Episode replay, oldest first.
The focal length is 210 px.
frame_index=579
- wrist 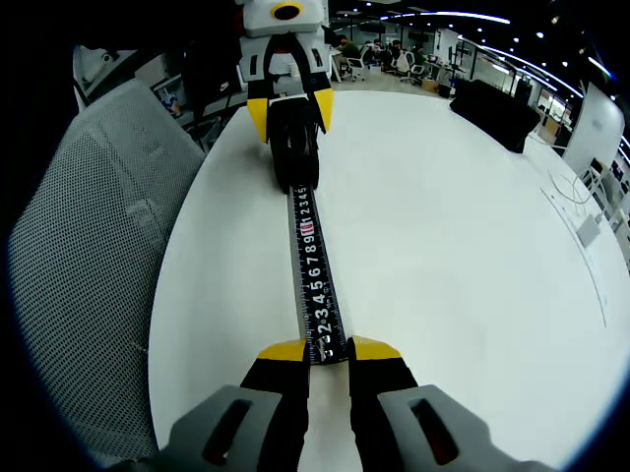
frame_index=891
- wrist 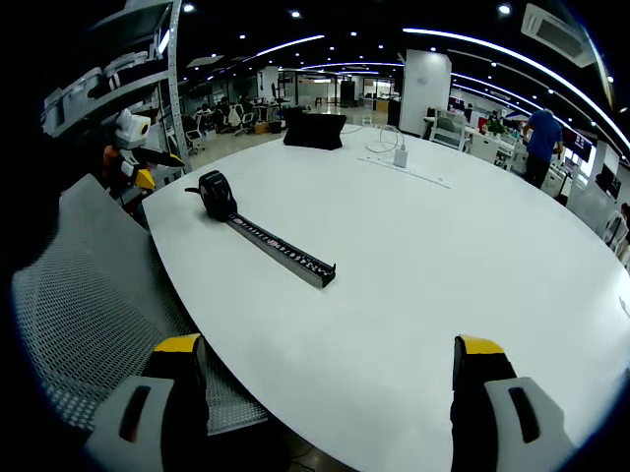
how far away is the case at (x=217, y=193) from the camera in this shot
33.1 cm
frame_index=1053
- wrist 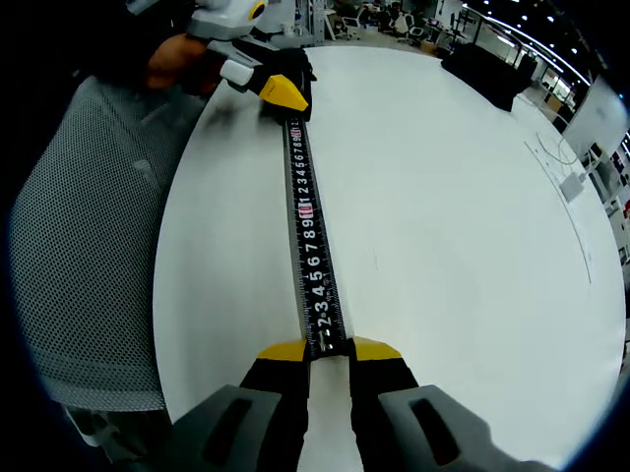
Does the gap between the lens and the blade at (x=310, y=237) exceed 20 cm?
no
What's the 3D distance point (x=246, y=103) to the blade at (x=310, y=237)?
25.6 cm
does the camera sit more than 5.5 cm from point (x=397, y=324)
yes
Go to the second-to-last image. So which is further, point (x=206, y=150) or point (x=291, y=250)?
point (x=206, y=150)
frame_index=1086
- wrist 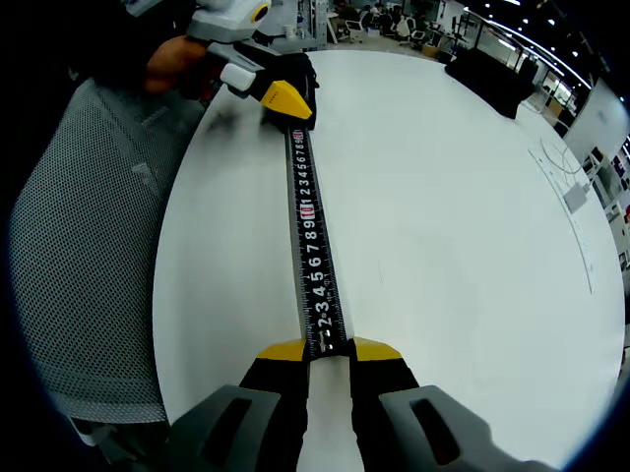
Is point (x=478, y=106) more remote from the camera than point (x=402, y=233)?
yes
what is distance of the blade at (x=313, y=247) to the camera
14.1 cm
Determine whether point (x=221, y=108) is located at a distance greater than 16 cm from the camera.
yes
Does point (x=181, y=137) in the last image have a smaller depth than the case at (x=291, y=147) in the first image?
no
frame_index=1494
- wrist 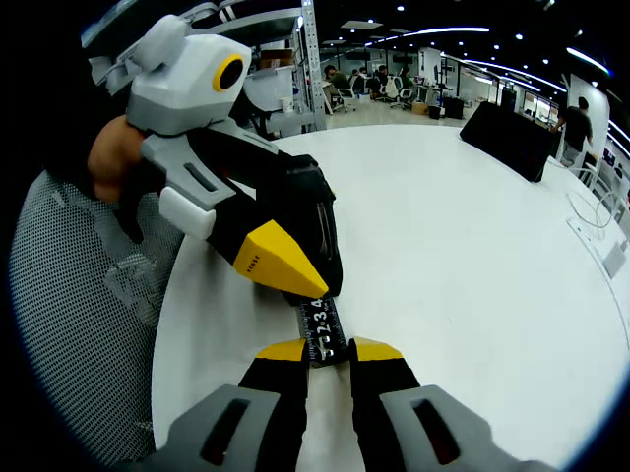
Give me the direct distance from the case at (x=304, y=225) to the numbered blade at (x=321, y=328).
6.3 cm
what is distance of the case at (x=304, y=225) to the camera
11.6 cm
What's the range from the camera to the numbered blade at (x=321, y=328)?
11.9 cm
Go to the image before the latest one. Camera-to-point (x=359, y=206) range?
16.9 cm
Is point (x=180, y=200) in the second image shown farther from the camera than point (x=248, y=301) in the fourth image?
yes
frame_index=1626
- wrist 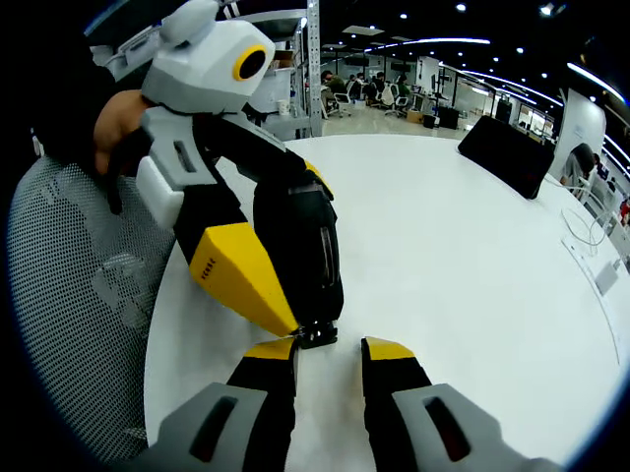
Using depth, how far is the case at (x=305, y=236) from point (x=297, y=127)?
92.0 cm
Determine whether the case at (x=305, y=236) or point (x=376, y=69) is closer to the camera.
the case at (x=305, y=236)
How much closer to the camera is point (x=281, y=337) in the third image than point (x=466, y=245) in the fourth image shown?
2.2 cm
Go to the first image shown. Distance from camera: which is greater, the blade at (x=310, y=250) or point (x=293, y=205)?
point (x=293, y=205)
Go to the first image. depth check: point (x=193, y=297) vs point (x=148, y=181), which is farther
point (x=148, y=181)
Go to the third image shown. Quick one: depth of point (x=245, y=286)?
14.4 cm
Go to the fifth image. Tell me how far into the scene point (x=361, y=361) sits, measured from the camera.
7.9 cm
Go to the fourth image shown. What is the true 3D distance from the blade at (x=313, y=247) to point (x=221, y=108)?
29.9 cm
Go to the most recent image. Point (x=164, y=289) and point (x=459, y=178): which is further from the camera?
point (x=459, y=178)
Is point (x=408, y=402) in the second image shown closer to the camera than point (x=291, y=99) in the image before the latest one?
yes
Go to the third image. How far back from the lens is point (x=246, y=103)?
25.2 cm
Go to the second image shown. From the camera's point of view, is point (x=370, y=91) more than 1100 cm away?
no
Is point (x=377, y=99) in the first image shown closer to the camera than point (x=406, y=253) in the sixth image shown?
no
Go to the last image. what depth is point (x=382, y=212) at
22.9 cm
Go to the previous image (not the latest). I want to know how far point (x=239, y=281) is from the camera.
16.7 cm
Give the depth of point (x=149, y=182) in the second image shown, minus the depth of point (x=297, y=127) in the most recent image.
-59.6 cm
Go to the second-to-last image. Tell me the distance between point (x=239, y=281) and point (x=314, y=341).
8.8 cm
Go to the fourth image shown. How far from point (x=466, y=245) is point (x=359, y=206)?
10.1 cm
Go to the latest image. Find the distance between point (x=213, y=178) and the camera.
7.8 cm
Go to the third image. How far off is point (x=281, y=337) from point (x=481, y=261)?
17.4 cm
